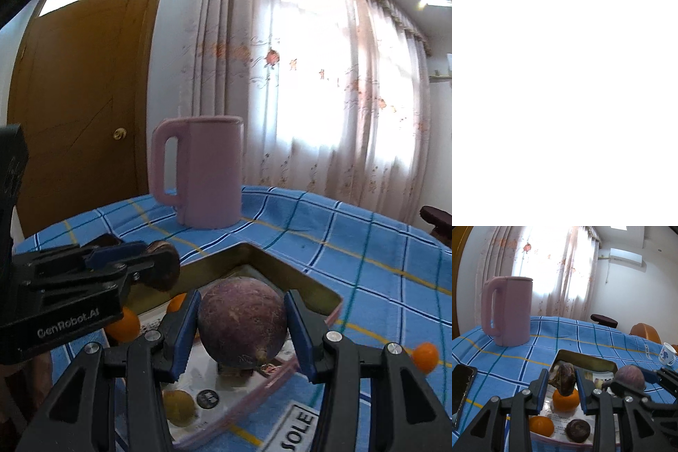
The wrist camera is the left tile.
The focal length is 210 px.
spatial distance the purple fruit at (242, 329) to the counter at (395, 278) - 0.31 metres
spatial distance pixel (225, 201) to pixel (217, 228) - 0.05 metres
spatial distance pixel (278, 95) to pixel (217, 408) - 1.15 metres
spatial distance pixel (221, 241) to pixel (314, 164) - 1.02 metres
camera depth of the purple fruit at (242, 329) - 0.08 metres
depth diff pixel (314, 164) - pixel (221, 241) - 0.78 metres
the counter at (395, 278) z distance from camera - 0.25 metres
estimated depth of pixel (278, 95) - 0.91 metres
